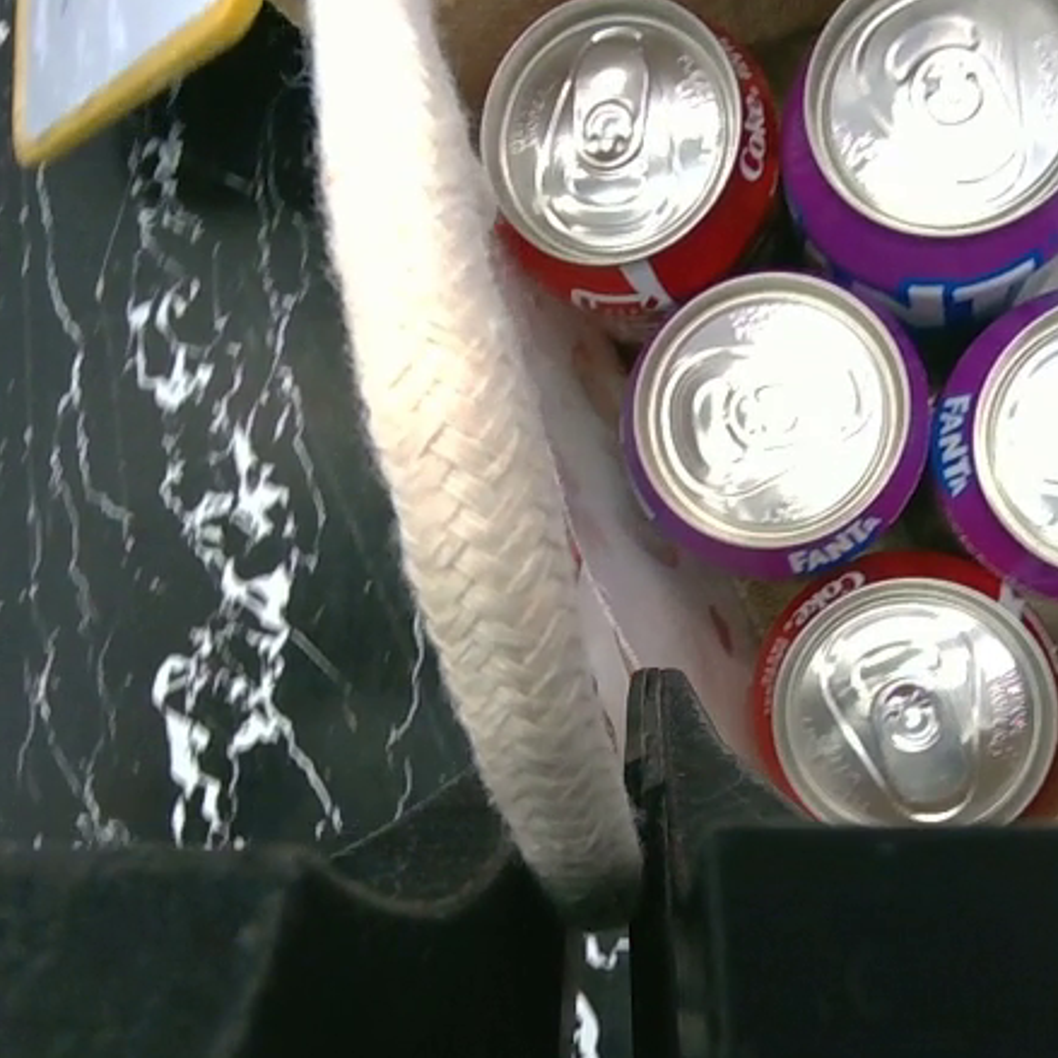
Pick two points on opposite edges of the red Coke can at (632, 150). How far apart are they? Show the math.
Physical size ≈ 6.0 cm
Edges: (507, 240), (752, 65)
Size in pixels = √((752 - 507)² + (240 - 65)²) = 301 px
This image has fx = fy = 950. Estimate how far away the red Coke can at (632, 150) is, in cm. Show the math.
Distance = focal length × physical size / size in pixels = 950 × 6.0 / 301 = 18.9 cm
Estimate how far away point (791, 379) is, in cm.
18.9
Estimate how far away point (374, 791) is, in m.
0.337
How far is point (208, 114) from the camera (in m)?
0.331
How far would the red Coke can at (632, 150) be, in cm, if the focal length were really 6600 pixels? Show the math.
Distance = focal length × physical size / size in pixels = 6600 × 6.0 / 301 = 131.6 cm
